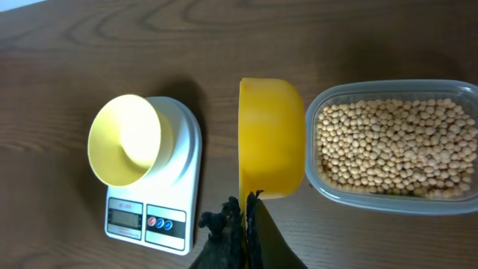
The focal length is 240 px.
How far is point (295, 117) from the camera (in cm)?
10.8
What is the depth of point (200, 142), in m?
0.349
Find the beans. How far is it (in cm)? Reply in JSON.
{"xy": [388, 146], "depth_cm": 23.3}
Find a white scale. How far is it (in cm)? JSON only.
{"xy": [149, 220], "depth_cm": 35.1}
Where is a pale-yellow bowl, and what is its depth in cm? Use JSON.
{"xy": [122, 142], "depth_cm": 35.8}
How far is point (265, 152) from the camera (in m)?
0.104
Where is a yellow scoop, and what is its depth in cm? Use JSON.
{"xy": [270, 138], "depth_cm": 10.5}
